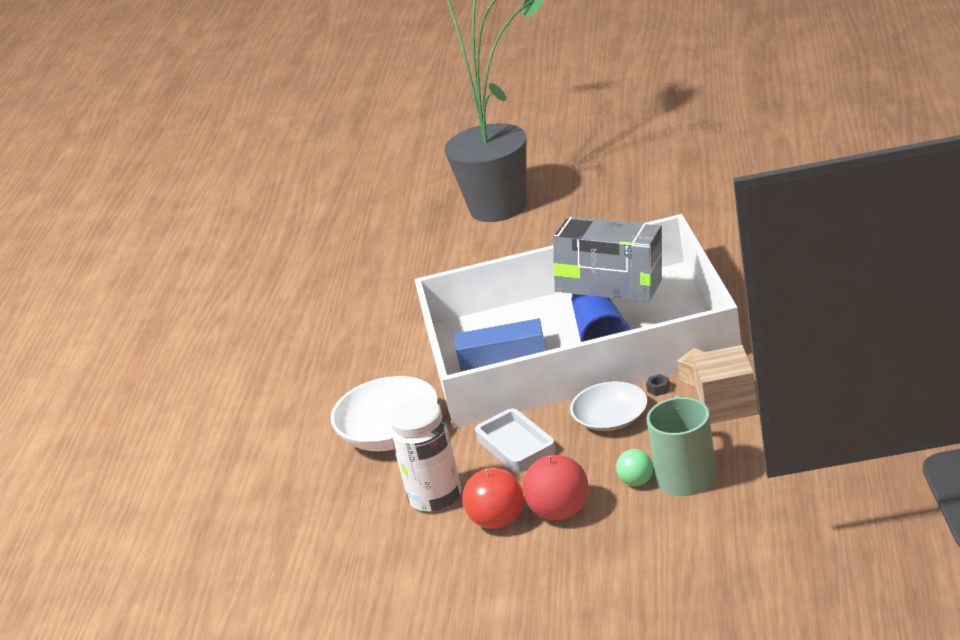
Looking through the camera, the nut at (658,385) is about 207 cm away.
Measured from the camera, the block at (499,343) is 217 cm away.
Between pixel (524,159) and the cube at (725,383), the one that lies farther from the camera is pixel (524,159).
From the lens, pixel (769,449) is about 174 cm away.
